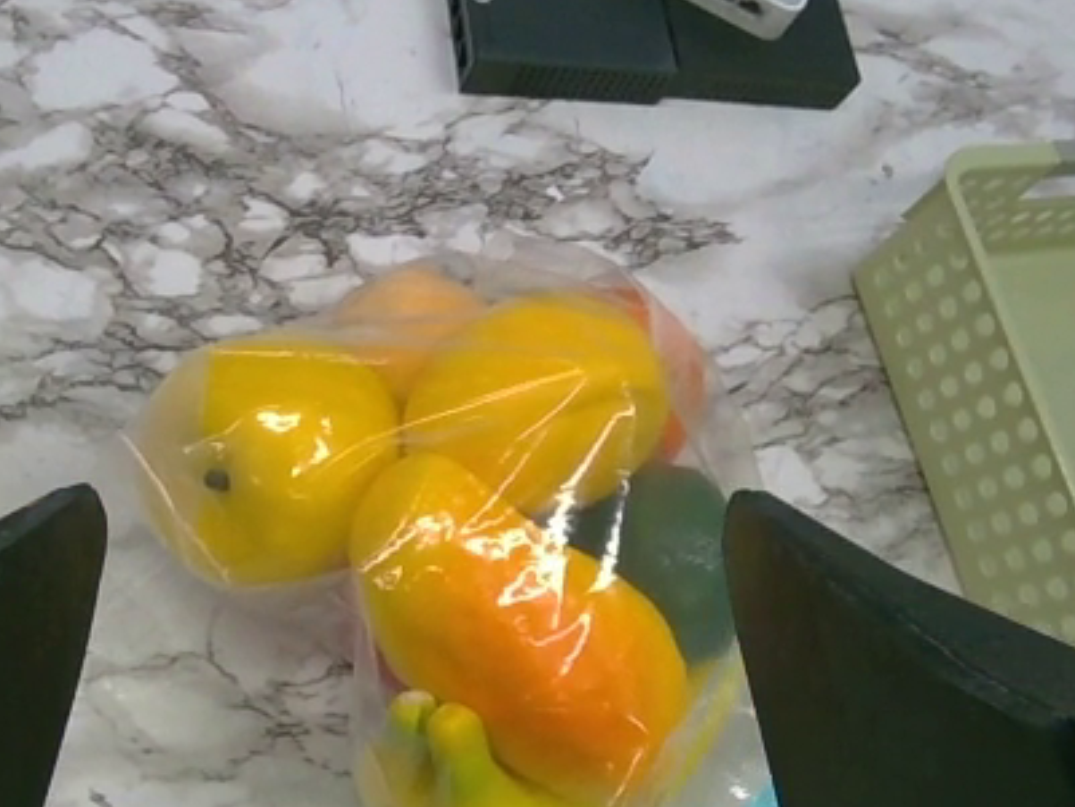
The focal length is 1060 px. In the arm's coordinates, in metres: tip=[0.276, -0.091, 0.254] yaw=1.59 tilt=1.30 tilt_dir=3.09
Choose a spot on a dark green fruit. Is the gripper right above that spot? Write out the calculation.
Dark green fruit: pixel (655, 529)
Spot straight below the gripper: (259, 709)
Error right in the image ≈ 0.106 m
Error up in the image ≈ 0.044 m
Image right, in the arm's axes = (cos(yaw), sin(yaw)) = (cos(1.59), sin(1.59)) = (-0.019, 1.000)
Image up, in the arm's axes = (-sin(yaw), cos(yaw)) = (-1.000, -0.019)
Move = error right · image right + error up · image up = 0.106 · (-0.019, 1.000) + 0.044 · (-1.000, -0.019) = (-0.046, 0.105) m
Goal = tip + move = (0.276, -0.091) + (-0.046, 0.105) = (0.230, 0.014) m
Length of the move = √((-0.046)² + 0.105²) = 0.115 m
Lined up (within 0.02 m)? 0.115 ≥ 0.02, so no
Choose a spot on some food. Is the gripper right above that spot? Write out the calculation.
Food: pixel (264, 441)
Spot straight below the gripper: (259, 709)
Error right in the image ≈ -0.013 m
Error up in the image ≈ 0.056 m
Image right, in the arm's axes = (cos(yaw), sin(yaw)) = (cos(1.59), sin(1.59)) = (-0.019, 1.000)
Image up, in the arm's axes = (-sin(yaw), cos(yaw)) = (-1.000, -0.019)
Move = error right · image right + error up · image up = -0.013 · (-0.019, 1.000) + 0.056 · (-1.000, -0.019) = (-0.056, -0.014) m
Goal = tip + move = (0.276, -0.091) + (-0.056, -0.014) = (0.220, -0.105) m
Length of the move = √((-0.056)² + (-0.014)²) = 0.058 m
Lined up (within 0.02 m)? 0.058 ≥ 0.02, so no
